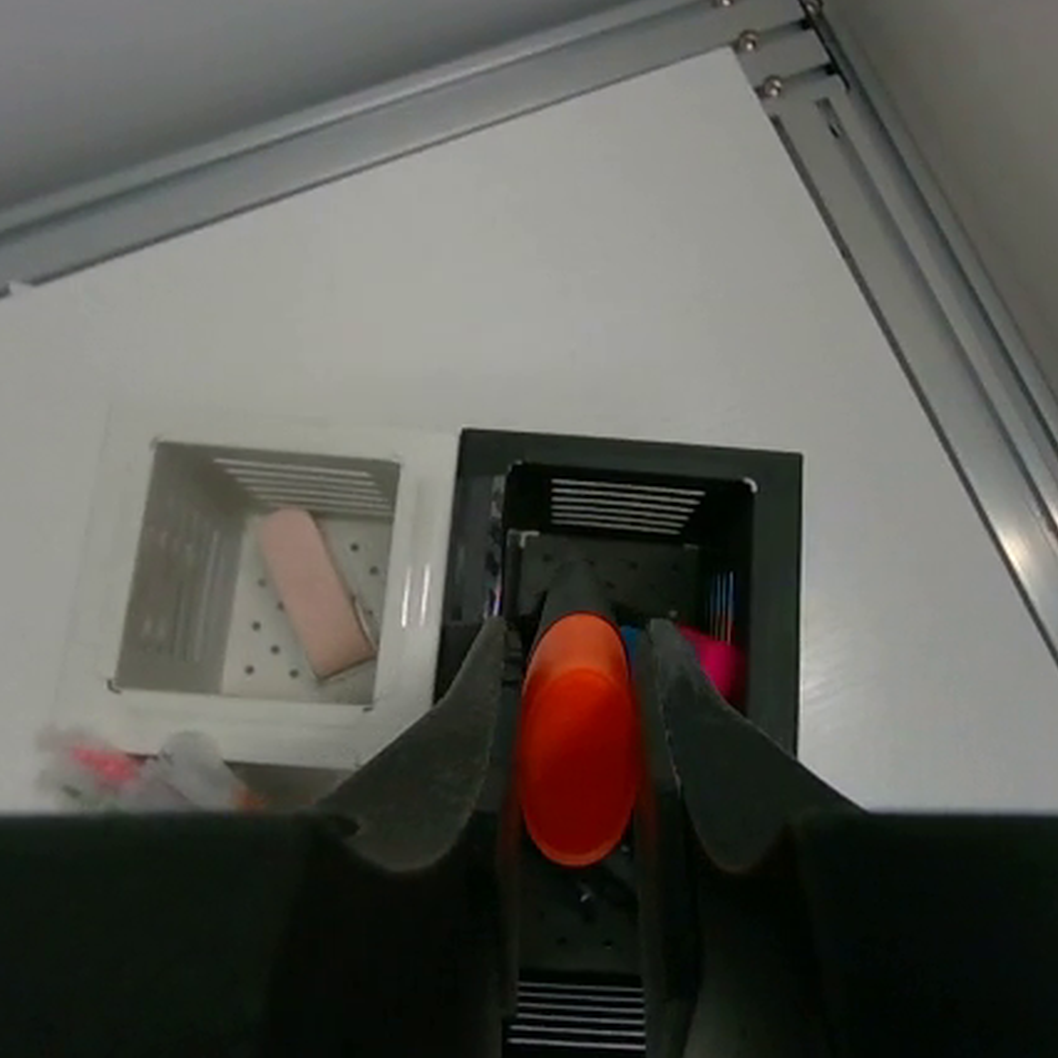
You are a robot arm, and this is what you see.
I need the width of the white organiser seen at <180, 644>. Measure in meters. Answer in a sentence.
A gripper closing on the white organiser seen at <180, 644> needs an opening of about 0.104 m.
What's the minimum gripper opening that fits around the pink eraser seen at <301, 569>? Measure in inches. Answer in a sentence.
The width across the pink eraser seen at <301, 569> works out to 0.9 in.
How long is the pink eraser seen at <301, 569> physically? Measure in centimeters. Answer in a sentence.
The real-world length of the pink eraser seen at <301, 569> comes to approximately 6.2 cm.
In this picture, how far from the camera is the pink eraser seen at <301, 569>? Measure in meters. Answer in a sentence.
Measured from the camera, the pink eraser seen at <301, 569> is 0.352 m away.
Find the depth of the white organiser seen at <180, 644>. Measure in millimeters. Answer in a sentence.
The camera sees the white organiser seen at <180, 644> at a depth of 325 mm.
